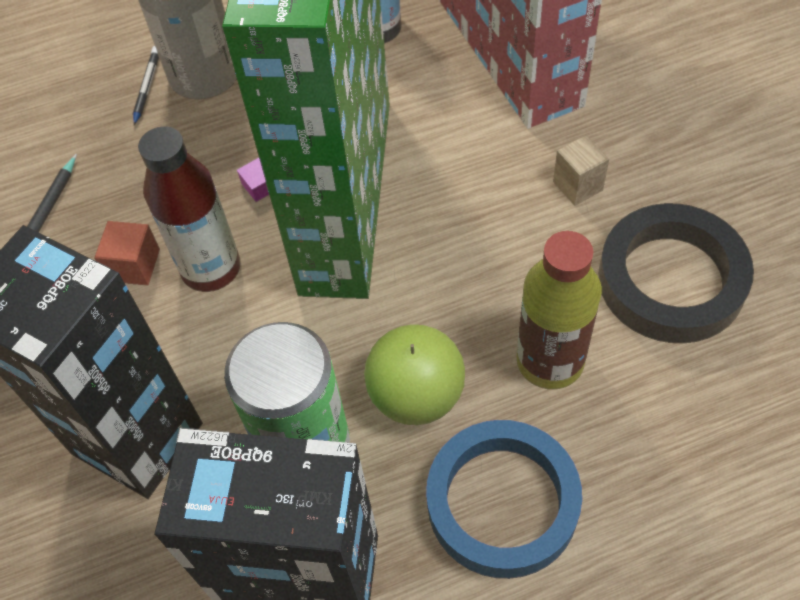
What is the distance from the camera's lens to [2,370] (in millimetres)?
574

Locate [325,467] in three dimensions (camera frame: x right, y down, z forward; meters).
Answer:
(-0.039, 0.088, 0.514)

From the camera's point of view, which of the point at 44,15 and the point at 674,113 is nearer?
the point at 674,113

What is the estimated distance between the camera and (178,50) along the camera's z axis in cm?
81.9

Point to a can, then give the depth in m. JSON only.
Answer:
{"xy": [285, 384], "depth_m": 0.586}

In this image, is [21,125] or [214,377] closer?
[214,377]

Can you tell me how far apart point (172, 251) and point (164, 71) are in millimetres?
220

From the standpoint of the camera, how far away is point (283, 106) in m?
0.57

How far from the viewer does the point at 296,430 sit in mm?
599

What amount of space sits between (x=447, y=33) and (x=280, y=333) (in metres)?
0.41

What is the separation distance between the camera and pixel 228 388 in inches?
23.23

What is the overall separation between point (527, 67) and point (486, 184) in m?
0.10

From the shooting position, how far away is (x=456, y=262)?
77.0 cm

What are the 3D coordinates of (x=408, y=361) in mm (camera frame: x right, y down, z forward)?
(6, 41, 654)

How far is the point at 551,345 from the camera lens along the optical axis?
65.2 centimetres

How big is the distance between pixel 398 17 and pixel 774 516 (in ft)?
1.74

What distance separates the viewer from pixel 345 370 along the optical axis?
0.73 metres

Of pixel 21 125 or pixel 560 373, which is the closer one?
pixel 560 373
